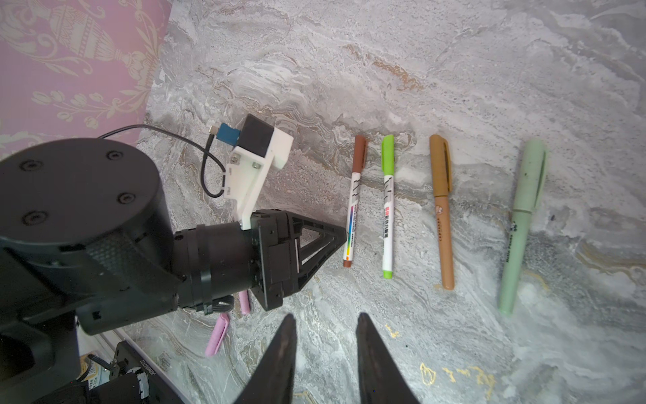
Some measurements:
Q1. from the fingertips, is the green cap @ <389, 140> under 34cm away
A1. Yes.

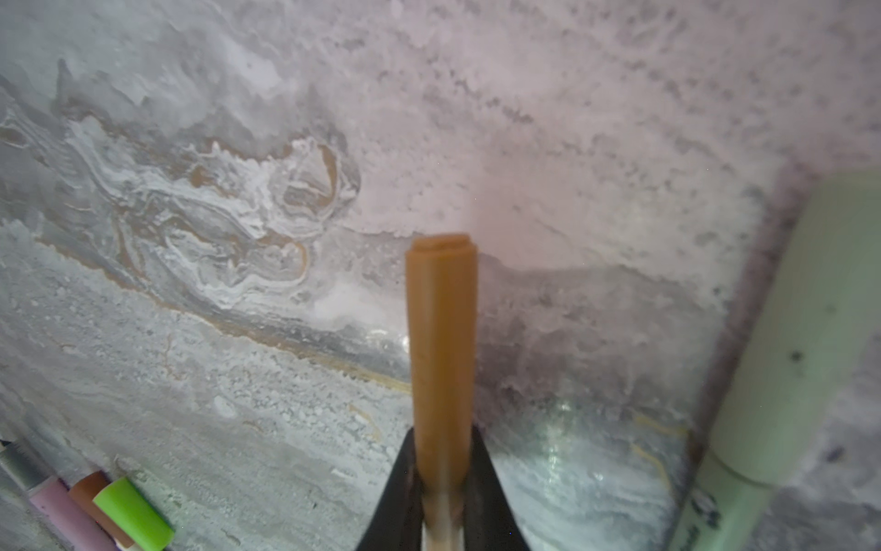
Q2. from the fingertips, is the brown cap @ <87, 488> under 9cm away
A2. No.

